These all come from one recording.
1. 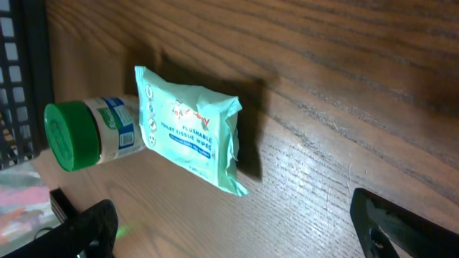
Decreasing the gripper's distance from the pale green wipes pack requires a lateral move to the left.
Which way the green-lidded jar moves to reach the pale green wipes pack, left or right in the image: right.
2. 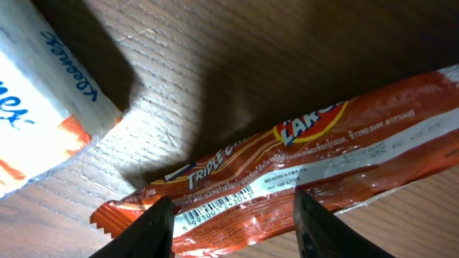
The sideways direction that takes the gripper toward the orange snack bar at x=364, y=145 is right.
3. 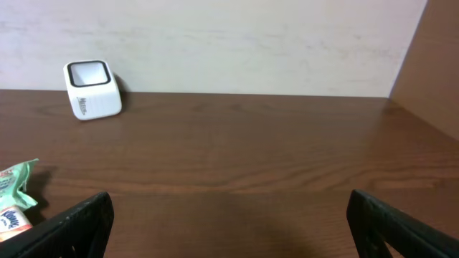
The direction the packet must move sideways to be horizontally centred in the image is right.
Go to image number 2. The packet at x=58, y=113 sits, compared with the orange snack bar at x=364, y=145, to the left in the photo.
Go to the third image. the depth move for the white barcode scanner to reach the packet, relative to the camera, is closer
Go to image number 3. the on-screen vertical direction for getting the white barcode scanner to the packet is down
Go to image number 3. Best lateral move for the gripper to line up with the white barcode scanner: left.
